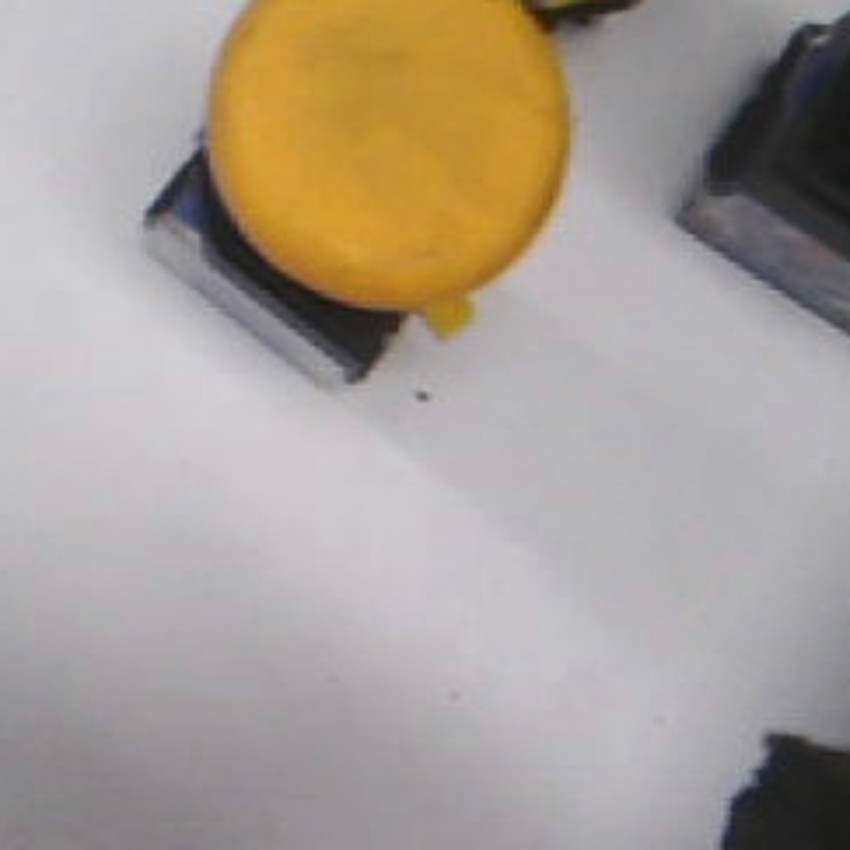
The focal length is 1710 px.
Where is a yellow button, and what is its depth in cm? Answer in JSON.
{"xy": [386, 131], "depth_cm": 17.4}
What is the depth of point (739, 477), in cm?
25.3
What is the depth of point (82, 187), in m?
0.246
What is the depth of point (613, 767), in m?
0.248
